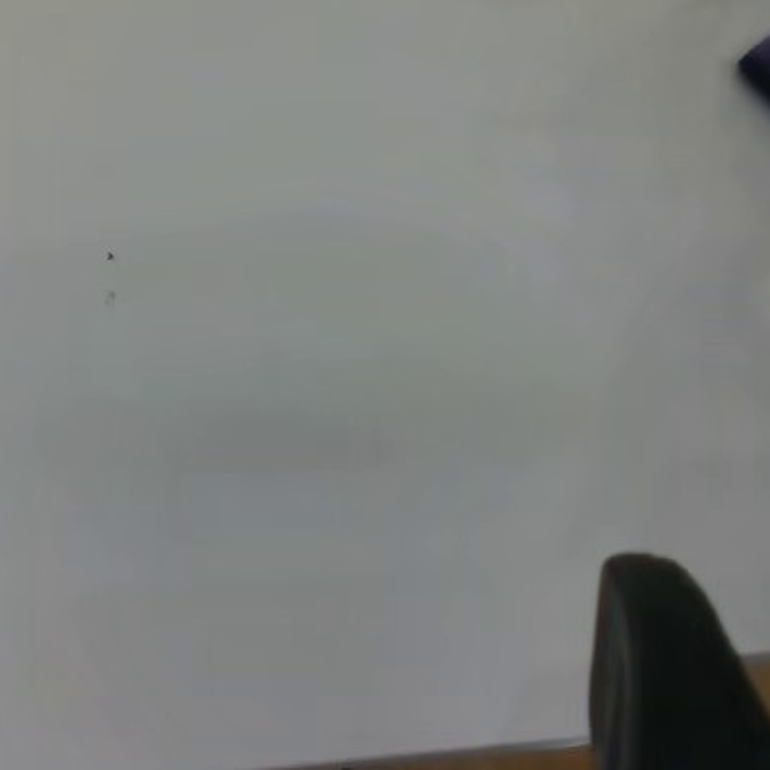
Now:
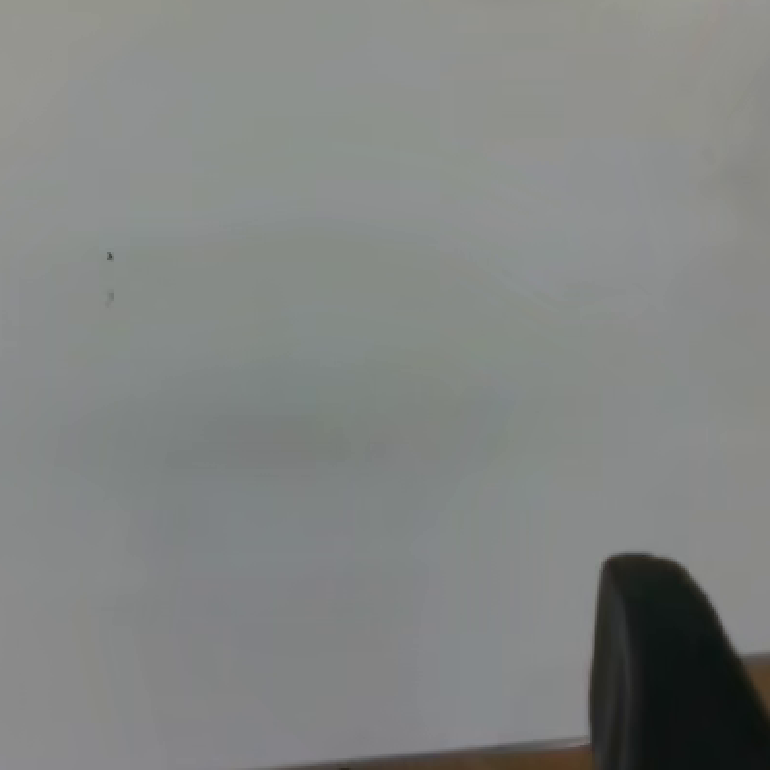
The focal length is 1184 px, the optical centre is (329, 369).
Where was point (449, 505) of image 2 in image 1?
[450, 505]
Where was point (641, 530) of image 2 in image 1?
[642, 530]
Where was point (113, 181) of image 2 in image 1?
[113, 180]
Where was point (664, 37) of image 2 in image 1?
[665, 36]
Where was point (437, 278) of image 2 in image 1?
[438, 277]
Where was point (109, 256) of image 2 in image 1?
[110, 257]
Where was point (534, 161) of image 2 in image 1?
[535, 161]
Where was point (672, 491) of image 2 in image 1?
[673, 491]
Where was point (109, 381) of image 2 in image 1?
[109, 380]
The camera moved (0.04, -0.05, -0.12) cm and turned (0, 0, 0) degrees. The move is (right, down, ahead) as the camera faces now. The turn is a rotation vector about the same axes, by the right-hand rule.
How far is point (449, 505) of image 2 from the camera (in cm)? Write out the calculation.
Same point in image 1: (450, 505)
Lens distortion: small
Without the rotation = (450, 505) rotated by (0, 0, 0) degrees = (450, 505)
Parallax in x = 450 − 449 = 1 px, too small to triangulate
Depth by eye ≈ 49.9 cm
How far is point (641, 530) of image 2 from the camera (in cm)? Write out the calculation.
Same point in image 1: (642, 530)
Lens distortion: small
Without the rotation = (642, 530) rotated by (0, 0, 0) degrees = (642, 530)
Parallax in x = 642 − 641 = 1 px, too small to triangulate
Depth by eye ≈ 49.2 cm
